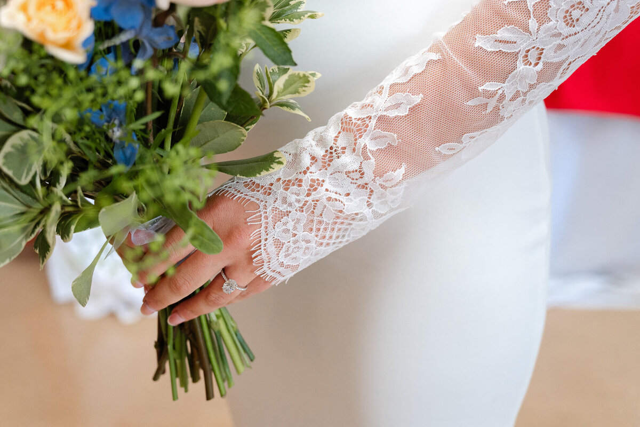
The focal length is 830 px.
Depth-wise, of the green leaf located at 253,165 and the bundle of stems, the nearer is the green leaf.
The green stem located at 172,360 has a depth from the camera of 83.3 centimeters.
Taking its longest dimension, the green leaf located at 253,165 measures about 5.6 centimeters.
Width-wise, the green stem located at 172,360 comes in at 0.6 centimeters.
